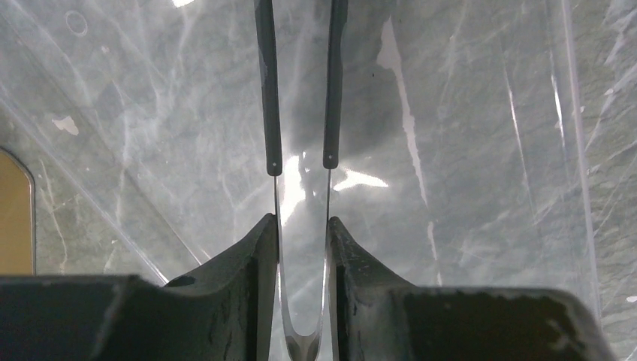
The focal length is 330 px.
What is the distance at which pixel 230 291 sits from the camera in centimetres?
6.9

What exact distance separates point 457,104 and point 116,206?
0.208 metres

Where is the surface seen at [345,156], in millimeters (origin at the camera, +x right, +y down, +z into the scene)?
(15, -14, 176)

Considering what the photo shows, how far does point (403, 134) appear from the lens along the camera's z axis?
0.548ft

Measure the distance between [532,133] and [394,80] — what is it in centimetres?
7.6

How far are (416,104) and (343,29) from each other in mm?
50

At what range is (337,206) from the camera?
0.192 meters

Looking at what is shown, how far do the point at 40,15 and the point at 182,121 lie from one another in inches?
3.07

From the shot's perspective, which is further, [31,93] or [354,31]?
[31,93]

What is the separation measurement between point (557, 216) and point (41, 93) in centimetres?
29.3

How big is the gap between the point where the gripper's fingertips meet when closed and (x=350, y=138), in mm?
51

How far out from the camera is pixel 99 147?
0.185 m

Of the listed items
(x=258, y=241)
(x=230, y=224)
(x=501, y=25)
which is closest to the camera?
(x=258, y=241)

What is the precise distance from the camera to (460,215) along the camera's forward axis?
0.188 m

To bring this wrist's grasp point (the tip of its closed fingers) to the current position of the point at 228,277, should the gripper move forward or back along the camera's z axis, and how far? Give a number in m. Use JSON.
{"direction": "back", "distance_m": 0.072}

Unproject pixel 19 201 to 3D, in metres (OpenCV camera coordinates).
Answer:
(-0.190, 0.012, 0.204)

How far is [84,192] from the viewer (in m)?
0.202

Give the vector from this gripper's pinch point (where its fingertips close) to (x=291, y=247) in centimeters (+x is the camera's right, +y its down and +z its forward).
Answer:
(-1.1, 2.4, 6.0)

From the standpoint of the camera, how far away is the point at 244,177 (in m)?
0.187

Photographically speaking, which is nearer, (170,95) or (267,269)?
(267,269)

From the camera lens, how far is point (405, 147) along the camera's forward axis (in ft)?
0.559

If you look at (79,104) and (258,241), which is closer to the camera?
(258,241)

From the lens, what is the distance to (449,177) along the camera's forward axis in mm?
177

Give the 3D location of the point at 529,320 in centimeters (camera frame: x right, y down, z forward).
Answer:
(2.1, 1.4, 3.2)

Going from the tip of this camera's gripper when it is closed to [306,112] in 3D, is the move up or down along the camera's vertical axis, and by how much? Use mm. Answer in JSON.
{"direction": "up", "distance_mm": 53}

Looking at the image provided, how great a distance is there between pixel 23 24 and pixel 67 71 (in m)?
0.025

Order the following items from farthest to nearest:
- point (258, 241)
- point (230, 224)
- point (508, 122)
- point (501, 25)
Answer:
1. point (230, 224)
2. point (508, 122)
3. point (501, 25)
4. point (258, 241)
